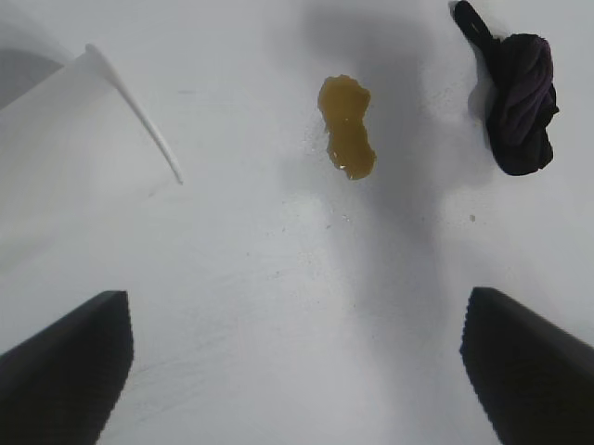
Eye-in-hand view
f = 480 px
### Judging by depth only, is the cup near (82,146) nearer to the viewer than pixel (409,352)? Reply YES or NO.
YES

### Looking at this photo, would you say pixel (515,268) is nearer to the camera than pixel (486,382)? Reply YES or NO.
NO

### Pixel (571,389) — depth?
about 3 inches

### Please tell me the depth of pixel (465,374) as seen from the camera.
about 14 inches

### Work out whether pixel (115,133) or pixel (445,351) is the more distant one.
pixel (445,351)

